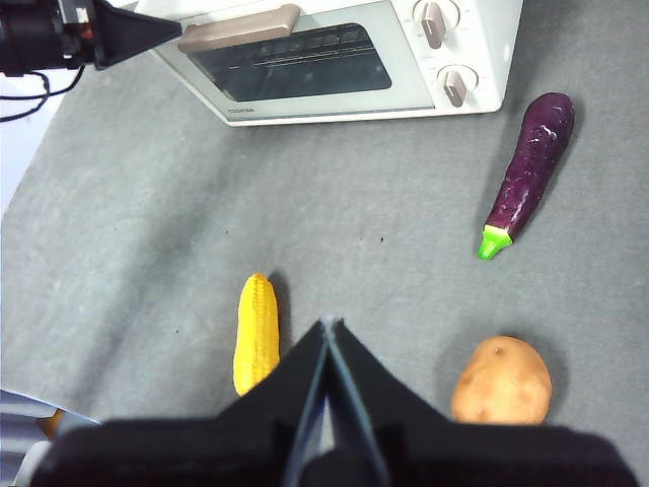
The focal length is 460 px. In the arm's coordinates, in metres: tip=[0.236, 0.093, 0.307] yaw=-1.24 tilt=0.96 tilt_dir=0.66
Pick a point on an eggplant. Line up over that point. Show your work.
Eggplant: pixel (549, 119)
Going straight down, the gripper lands at: (481, 443)
Error right in the picture ≈ 0.105 m
Error up in the picture ≈ 0.256 m
Picture right, in the arm's axes = (cos(yaw), sin(yaw)) = (cos(-1.24), sin(-1.24)) = (0.325, -0.946)
Picture up, in the arm's axes = (-sin(yaw), cos(yaw)) = (0.946, 0.325)
Move = error right · picture right + error up · picture up = 0.105 · (0.325, -0.946) + 0.256 · (0.946, 0.325) = (0.276, -0.016) m
Goal = tip + move = (0.236, 0.093) + (0.276, -0.016) = (0.512, 0.077) m
Length of the move = √(0.276² + (-0.016)²) = 0.276 m
Lined up already (within 0.02 m)? 0.276 ≥ 0.02, so no
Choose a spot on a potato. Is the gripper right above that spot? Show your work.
Potato: pixel (503, 388)
Going straight down, the gripper lands at: (481, 443)
Error right in the picture ≈ 0.027 m
Error up in the picture ≈ 0.030 m
Picture right, in the arm's axes = (cos(yaw), sin(yaw)) = (cos(-1.24), sin(-1.24)) = (0.325, -0.946)
Picture up, in the arm's axes = (-sin(yaw), cos(yaw)) = (0.946, 0.325)
Move = error right · picture right + error up · picture up = 0.027 · (0.325, -0.946) + 0.030 · (0.946, 0.325) = (0.037, -0.016) m
Goal = tip + move = (0.236, 0.093) + (0.037, -0.016) = (0.273, 0.077) m
Length of the move = √(0.037² + (-0.016)²) = 0.040 m
Lined up (within 0.02 m)? 0.040 ≥ 0.02, so no
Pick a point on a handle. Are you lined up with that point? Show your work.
Handle: pixel (271, 24)
Going straight down, the gripper lands at: (481, 443)
Error right in the picture ≈ -0.099 m
Error up in the picture ≈ 0.310 m
Picture right, in the arm's axes = (cos(yaw), sin(yaw)) = (cos(-1.24), sin(-1.24)) = (0.325, -0.946)
Picture up, in the arm's axes = (-sin(yaw), cos(yaw)) = (0.946, 0.325)
Move = error right · picture right + error up · picture up = -0.099 · (0.325, -0.946) + 0.310 · (0.946, 0.325) = (0.261, 0.194) m
Goal = tip + move = (0.236, 0.093) + (0.261, 0.194) = (0.497, 0.287) m
Length of the move = √(0.261² + 0.194²) = 0.325 m
Lined up (within 0.02 m)? 0.325 ≥ 0.02, so no
